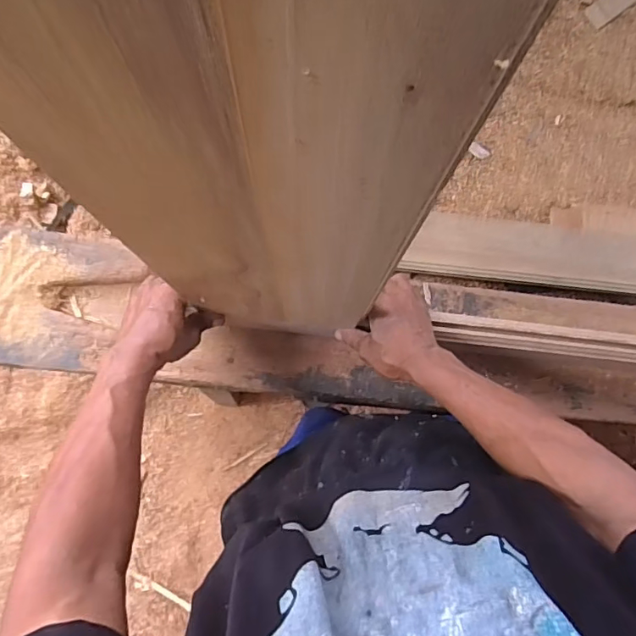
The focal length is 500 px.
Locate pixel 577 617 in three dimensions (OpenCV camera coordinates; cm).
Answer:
(12.1, 13.9, 23.1)

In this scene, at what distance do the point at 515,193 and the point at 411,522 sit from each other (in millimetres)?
741

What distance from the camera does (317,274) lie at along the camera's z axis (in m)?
0.370

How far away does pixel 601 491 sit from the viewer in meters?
0.367

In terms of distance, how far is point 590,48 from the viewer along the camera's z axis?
0.912 metres

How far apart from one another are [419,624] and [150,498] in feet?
3.801

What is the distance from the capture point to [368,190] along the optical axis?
0.228 meters

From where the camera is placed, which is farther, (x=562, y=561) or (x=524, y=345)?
(x=524, y=345)

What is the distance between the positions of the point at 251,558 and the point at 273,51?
1.071 ft

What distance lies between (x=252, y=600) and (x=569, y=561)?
190 mm

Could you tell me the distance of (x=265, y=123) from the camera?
0.188 metres

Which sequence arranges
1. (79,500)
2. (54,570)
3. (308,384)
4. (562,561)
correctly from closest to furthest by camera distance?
(562,561), (54,570), (79,500), (308,384)

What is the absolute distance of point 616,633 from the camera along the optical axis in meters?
0.222

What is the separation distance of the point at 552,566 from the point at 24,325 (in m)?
0.663

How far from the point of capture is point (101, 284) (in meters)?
0.709

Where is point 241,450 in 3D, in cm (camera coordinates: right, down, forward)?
(-19.0, 33.4, 129.5)

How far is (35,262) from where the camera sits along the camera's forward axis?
69.2 centimetres

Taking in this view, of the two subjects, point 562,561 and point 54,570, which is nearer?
point 562,561

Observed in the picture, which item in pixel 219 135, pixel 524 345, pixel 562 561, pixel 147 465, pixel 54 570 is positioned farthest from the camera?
pixel 147 465

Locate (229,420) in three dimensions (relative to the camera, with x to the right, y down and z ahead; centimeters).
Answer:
(-22.1, 25.7, 128.8)

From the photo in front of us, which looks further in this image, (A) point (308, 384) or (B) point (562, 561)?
(A) point (308, 384)

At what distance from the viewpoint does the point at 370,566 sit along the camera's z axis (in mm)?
331

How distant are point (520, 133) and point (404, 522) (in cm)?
82.1
